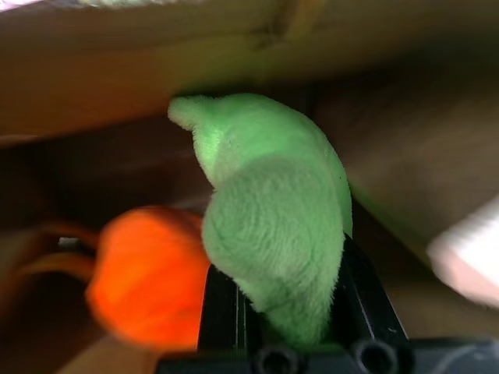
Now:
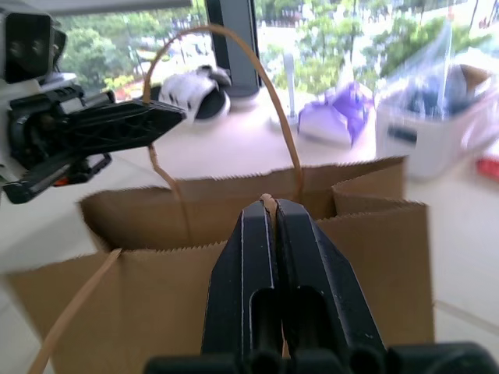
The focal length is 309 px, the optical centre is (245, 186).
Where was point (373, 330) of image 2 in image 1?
on the gripper
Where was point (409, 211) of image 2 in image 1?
moved
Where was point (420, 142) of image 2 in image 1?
out of view
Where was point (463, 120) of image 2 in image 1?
out of view
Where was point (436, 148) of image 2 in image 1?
out of view
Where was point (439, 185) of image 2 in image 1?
out of view
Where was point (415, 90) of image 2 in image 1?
out of view
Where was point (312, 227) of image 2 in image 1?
on the gripper
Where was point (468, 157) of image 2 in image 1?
out of view
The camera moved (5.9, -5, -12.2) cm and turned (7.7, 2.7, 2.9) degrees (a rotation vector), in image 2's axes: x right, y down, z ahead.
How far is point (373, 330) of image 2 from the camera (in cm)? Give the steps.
In image 1: it moves with the camera, so can't triangulate
Depth by eye ≈ 5.8 cm
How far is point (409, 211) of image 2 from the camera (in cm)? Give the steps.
In image 1: it moved, so can't triangulate
Depth by eye ≈ 11.4 cm
